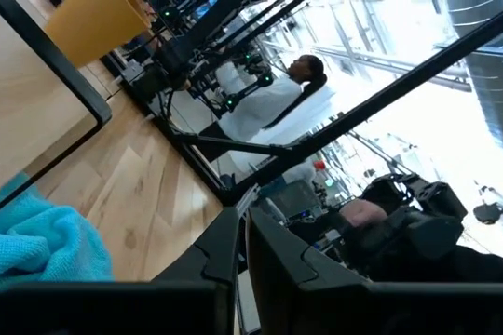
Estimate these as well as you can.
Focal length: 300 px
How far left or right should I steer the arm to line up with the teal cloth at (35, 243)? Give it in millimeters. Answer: The side-to-side move that centers the gripper on the teal cloth at (35, 243) is 132 millimeters to the left.
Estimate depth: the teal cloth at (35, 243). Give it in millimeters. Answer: The scene depth at the teal cloth at (35, 243) is 199 millimeters.
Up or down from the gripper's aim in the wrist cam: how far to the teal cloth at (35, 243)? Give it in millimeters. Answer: In the end effector frame, the vertical misalignment between the approach axis and the teal cloth at (35, 243) is 59 millimeters down.
